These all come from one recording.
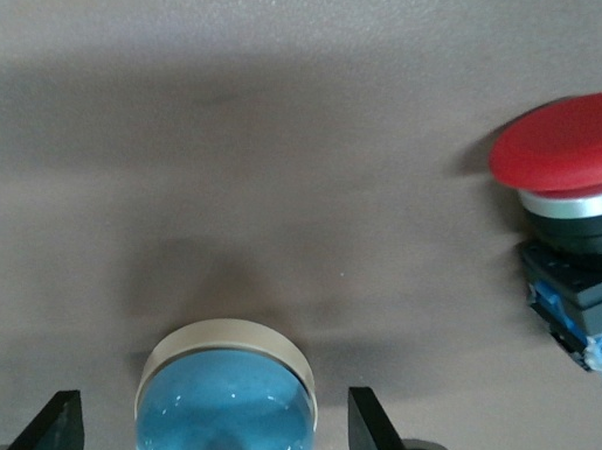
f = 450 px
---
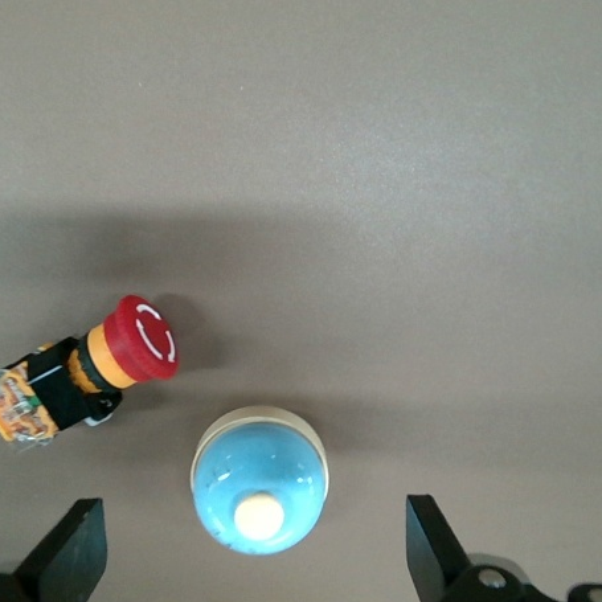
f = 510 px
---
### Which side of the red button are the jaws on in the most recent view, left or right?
right

